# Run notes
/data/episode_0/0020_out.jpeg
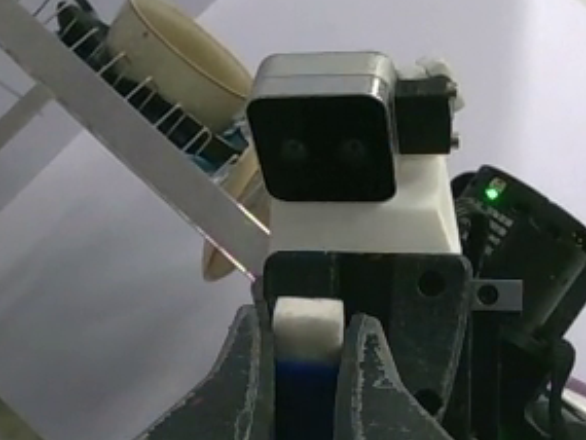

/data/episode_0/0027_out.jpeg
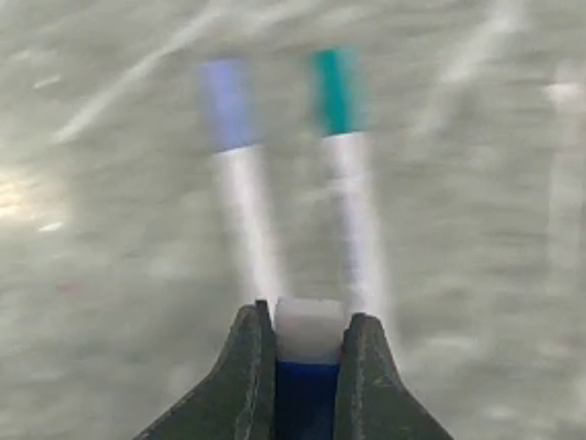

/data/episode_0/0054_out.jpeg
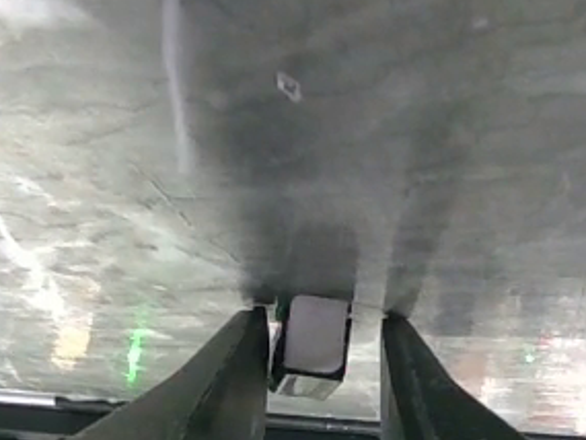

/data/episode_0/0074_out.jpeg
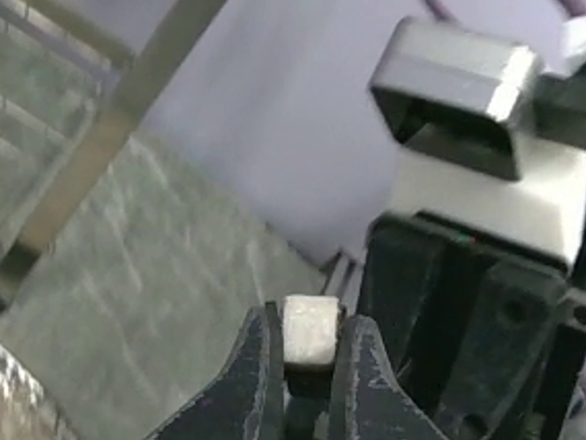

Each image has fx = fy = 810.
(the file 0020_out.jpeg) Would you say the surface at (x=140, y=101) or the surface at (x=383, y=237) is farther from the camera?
the surface at (x=140, y=101)
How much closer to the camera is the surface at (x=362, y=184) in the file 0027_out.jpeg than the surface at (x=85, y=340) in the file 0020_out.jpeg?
26.5 inches
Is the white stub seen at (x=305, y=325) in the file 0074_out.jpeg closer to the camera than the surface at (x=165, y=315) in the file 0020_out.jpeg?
yes
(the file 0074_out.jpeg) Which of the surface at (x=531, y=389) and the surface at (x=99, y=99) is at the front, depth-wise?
the surface at (x=531, y=389)
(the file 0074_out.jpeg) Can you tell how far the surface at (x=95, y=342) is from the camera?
about 23.2 inches
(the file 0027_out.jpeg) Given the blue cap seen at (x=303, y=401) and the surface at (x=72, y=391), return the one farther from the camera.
the surface at (x=72, y=391)
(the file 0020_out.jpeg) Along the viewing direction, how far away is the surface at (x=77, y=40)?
about 27.1 inches
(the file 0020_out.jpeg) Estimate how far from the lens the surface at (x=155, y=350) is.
about 37.3 inches
